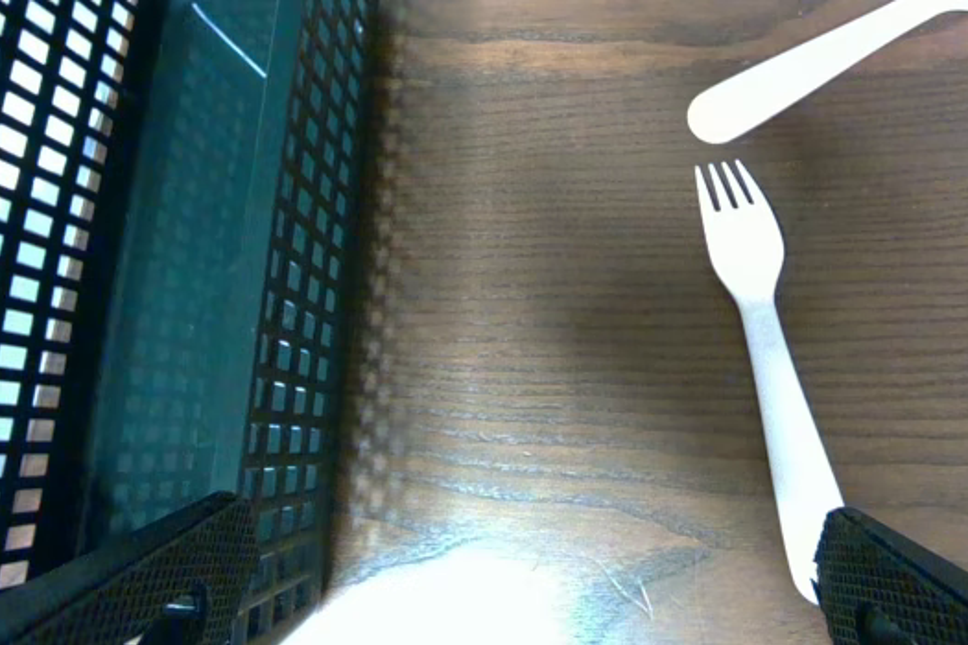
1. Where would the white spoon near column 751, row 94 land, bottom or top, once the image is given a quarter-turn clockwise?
bottom
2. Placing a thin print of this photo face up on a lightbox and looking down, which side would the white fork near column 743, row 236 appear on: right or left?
right
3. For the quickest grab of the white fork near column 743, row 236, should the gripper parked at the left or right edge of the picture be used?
right
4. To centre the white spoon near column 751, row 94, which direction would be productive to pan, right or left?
right
